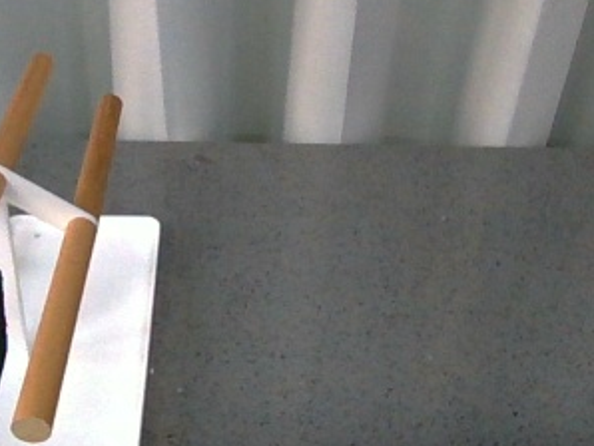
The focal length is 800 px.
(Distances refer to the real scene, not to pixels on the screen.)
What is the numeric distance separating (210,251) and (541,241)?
0.243 metres

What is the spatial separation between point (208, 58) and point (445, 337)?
28.8cm

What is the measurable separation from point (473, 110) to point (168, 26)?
0.909 ft

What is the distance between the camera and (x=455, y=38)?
0.662 metres

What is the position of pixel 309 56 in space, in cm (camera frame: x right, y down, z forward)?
(1.0, -13.4, 63.1)

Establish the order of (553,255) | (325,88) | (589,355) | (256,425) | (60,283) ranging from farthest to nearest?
1. (325,88)
2. (553,255)
3. (589,355)
4. (256,425)
5. (60,283)

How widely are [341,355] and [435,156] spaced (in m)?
0.251

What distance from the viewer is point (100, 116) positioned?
466mm

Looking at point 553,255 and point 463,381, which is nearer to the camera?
point 463,381

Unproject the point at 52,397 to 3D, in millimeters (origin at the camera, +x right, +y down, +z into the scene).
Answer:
(-92, 65, 300)

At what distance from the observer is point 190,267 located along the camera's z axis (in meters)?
0.542

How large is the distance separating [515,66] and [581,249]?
15.9 centimetres

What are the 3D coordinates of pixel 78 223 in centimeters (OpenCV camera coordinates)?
(-10.5, 0.0, 38.0)

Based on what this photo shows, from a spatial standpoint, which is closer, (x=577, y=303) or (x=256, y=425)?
(x=256, y=425)

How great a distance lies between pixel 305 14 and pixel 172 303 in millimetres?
251

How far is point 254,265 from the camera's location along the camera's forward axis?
0.549m

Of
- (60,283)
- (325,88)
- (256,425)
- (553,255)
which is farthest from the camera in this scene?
(325,88)

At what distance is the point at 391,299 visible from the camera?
53.4cm

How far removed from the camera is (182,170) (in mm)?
634

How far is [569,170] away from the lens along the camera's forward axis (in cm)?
68.3

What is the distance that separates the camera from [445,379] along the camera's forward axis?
485 mm

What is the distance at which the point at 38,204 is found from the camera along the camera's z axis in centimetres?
37.6
